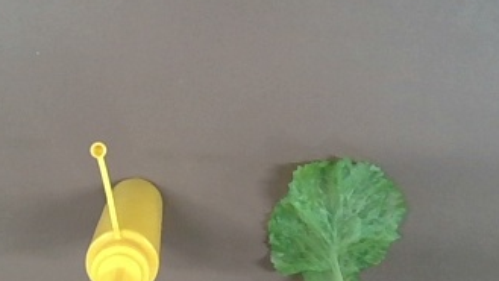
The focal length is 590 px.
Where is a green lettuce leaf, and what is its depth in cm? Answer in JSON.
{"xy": [334, 228], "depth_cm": 50.4}
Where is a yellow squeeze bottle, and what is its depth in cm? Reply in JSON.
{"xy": [125, 245], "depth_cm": 37.4}
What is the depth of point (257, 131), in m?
0.506
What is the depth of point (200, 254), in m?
0.528
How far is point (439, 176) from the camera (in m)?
0.515
